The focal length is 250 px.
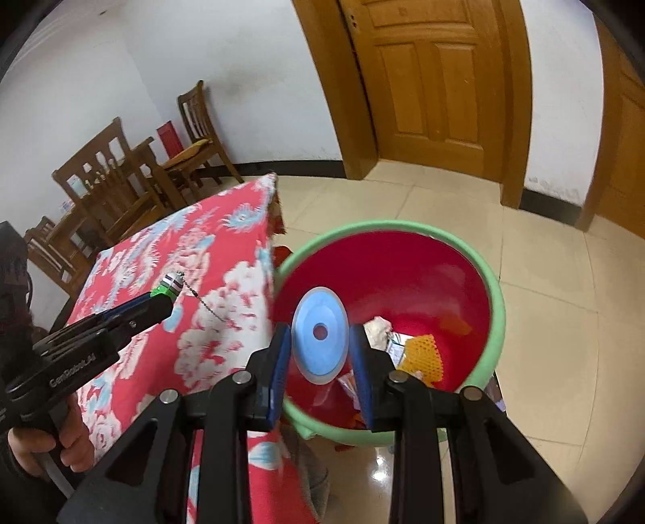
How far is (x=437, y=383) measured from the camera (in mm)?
340

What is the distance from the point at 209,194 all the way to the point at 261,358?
216.2cm

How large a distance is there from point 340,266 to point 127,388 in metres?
0.32

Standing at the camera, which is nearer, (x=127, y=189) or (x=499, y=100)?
(x=499, y=100)

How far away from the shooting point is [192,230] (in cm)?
38.1

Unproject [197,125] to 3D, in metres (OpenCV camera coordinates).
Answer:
(-0.963, -1.107, 1.542)

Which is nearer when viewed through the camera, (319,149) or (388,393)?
(388,393)

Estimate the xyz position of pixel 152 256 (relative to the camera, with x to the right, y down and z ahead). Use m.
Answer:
(-0.304, -0.019, 0.374)

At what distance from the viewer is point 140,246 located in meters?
0.42

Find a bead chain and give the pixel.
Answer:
[206, 306]

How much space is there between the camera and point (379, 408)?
6.7cm

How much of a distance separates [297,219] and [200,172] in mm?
1541

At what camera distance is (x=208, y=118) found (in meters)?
1.42

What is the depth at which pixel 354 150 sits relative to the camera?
49.04 inches

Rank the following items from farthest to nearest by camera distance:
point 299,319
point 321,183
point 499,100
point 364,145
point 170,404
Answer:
1. point 321,183
2. point 364,145
3. point 499,100
4. point 299,319
5. point 170,404

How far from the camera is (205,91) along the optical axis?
1.37 meters

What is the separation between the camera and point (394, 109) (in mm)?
1146

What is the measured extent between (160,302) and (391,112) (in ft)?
4.79
